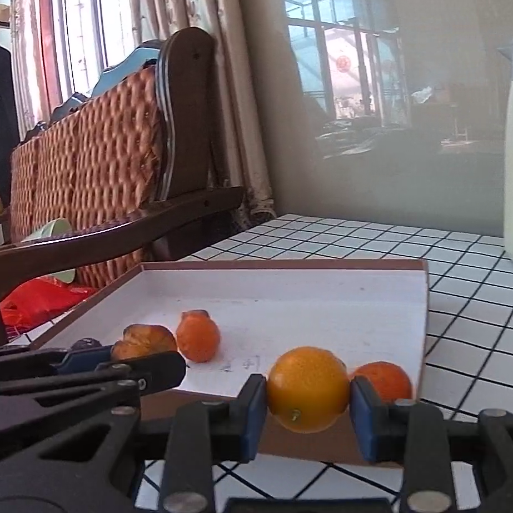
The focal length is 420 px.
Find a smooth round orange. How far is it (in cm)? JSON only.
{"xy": [308, 384], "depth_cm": 13.6}
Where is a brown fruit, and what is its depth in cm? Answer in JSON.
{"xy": [141, 339], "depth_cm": 20.0}
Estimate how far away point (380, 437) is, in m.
0.10
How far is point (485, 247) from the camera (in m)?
0.51
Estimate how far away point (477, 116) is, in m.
0.53
